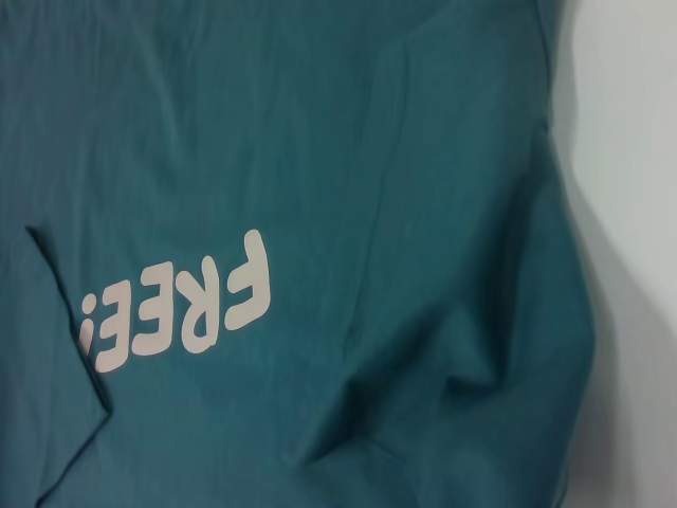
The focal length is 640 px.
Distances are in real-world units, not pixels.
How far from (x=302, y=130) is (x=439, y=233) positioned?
107 mm

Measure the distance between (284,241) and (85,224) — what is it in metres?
0.20

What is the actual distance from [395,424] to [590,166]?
0.12 m

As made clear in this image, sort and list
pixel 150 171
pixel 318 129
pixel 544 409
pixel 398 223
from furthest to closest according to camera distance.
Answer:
pixel 150 171
pixel 318 129
pixel 398 223
pixel 544 409

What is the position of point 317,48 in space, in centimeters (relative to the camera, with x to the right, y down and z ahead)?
(-1.4, -10.7, 33.2)

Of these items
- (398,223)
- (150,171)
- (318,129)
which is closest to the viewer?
(398,223)

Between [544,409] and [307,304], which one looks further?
[307,304]

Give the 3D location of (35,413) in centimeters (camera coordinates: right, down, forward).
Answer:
(-20.7, 10.5, 43.4)

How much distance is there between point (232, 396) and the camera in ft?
1.04

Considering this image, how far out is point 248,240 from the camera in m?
0.34

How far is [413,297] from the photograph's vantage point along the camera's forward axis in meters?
0.26

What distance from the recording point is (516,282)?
22.9 cm

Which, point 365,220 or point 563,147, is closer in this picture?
point 563,147

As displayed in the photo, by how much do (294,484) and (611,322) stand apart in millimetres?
149

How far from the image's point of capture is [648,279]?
209 mm

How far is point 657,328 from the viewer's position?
20.5 centimetres

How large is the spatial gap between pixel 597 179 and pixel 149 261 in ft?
0.87

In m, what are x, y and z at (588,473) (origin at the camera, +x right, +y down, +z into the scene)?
(0.079, 0.070, 0.210)

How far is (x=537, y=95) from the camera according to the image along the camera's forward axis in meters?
0.24

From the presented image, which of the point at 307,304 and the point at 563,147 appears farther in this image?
the point at 307,304

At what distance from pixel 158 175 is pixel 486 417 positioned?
0.869ft

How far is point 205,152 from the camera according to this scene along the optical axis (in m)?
0.38

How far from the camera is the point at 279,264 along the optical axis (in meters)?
0.32
